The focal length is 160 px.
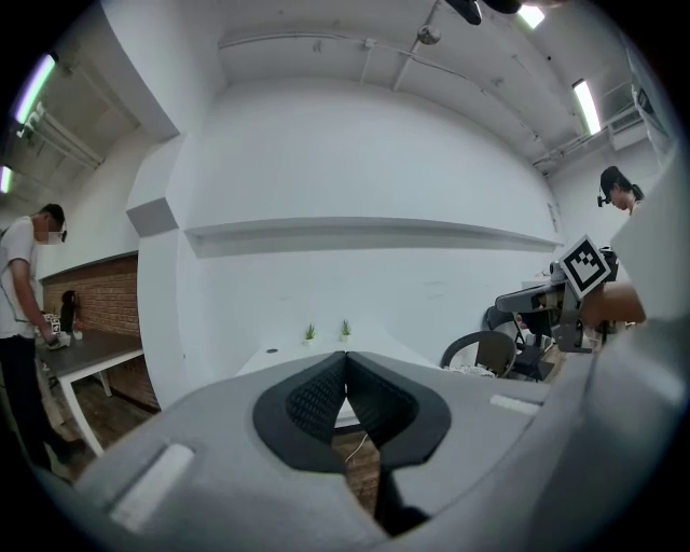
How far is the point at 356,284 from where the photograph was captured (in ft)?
3.431

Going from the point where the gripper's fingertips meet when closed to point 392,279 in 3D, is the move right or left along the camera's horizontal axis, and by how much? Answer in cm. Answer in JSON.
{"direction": "right", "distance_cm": 32.1}

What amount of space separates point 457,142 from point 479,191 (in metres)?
0.591

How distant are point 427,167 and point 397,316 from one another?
3.819 feet

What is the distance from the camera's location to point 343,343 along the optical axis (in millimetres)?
929

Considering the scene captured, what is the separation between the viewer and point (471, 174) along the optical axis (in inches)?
45.97

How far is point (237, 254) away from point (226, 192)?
39.8cm

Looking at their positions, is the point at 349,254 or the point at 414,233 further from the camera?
the point at 414,233

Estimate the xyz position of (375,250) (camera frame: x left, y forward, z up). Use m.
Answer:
(-0.209, 1.092, 0.158)

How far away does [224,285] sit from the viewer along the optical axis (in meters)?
0.904

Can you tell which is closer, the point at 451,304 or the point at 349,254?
the point at 349,254

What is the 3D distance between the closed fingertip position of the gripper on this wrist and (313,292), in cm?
91.2

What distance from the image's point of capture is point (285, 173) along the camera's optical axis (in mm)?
869

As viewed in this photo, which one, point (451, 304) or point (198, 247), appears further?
point (451, 304)

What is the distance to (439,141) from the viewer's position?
1140 mm

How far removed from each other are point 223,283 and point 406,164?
1518 mm

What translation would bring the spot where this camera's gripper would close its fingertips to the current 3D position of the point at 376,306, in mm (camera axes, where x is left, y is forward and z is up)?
(-202, 944, -166)

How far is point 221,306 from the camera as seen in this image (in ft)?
2.910

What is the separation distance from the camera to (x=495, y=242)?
4.409 feet

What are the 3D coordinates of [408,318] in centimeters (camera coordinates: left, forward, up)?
(-44.5, 108.6, -31.8)

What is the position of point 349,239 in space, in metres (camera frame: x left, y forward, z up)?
(-0.031, 1.069, 0.226)

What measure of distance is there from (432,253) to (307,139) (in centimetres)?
124.1

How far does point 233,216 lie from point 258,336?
2.430 feet

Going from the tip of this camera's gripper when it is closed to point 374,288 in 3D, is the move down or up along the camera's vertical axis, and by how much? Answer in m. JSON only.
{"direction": "down", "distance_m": 0.044}

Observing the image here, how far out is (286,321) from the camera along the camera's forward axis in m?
0.949
